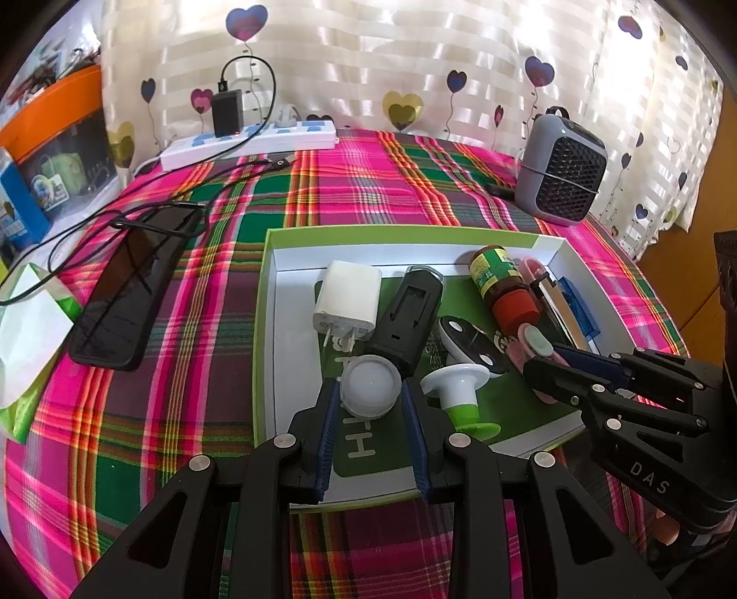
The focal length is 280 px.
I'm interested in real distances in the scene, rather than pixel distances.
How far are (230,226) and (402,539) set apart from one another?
24.1 centimetres

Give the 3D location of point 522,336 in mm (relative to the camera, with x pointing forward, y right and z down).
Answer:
(147, 89, 14)

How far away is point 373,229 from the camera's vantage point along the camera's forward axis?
16.9 centimetres

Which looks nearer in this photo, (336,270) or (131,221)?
(336,270)

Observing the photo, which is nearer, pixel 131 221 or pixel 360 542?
pixel 360 542

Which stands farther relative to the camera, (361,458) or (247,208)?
(247,208)

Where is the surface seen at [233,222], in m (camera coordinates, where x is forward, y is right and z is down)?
(0.210, -0.112, -0.076)

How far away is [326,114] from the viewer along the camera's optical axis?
381 millimetres

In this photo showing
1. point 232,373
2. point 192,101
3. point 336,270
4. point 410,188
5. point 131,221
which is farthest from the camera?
point 192,101

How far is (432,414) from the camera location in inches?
3.62

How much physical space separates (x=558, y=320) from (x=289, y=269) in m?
0.18

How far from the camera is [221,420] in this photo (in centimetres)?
11.9

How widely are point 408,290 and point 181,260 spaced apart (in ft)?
0.56

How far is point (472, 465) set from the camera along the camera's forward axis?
0.07 meters

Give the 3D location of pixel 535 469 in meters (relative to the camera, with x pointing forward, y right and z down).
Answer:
(0.060, 0.047, 0.043)

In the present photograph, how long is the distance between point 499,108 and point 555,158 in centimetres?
27.5

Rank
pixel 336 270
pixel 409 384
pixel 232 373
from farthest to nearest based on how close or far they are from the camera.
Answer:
pixel 336 270 → pixel 232 373 → pixel 409 384

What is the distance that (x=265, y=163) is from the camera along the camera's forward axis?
0.964 feet

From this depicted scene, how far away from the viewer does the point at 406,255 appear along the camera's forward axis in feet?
0.62

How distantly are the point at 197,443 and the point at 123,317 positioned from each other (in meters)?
0.10

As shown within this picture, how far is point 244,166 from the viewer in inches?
11.30

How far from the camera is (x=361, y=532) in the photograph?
0.317ft

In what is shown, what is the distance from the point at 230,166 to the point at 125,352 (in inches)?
10.49
